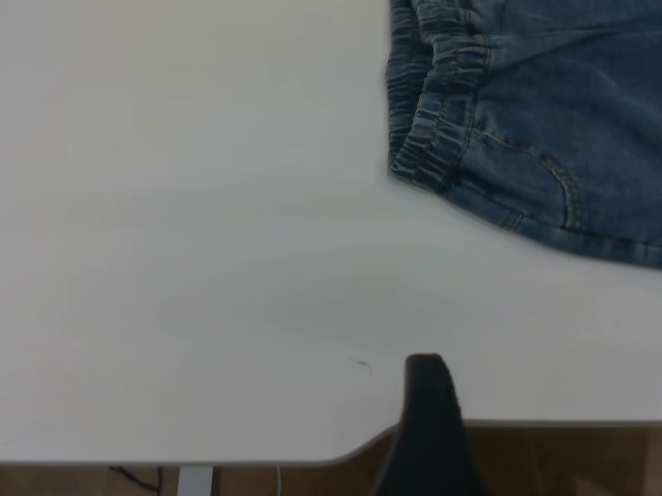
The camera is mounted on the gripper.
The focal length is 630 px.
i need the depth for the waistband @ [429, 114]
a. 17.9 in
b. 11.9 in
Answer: a. 17.9 in
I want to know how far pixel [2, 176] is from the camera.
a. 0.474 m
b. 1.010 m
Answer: a. 0.474 m
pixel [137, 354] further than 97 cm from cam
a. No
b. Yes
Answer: a. No
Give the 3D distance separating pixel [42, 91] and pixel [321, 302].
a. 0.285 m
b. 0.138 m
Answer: a. 0.285 m
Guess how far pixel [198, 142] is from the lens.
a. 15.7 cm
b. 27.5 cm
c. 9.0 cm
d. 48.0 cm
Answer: d. 48.0 cm
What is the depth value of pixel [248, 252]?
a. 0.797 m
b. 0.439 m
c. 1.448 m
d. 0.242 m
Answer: b. 0.439 m
